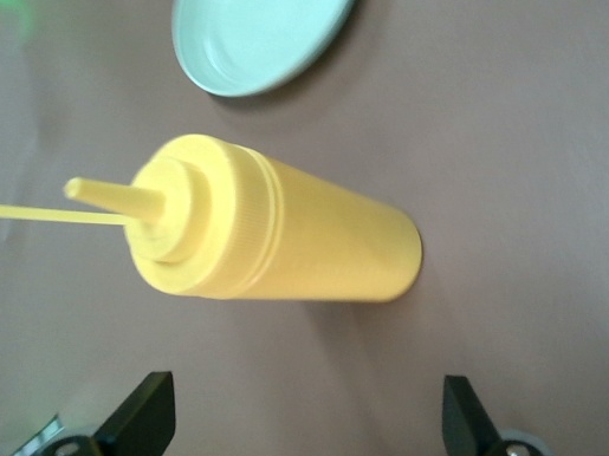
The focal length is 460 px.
fingertip distance (the mint green plate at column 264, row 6) = 34.0 cm
the bottle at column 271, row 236 from gripper fingertips = 5.6 cm
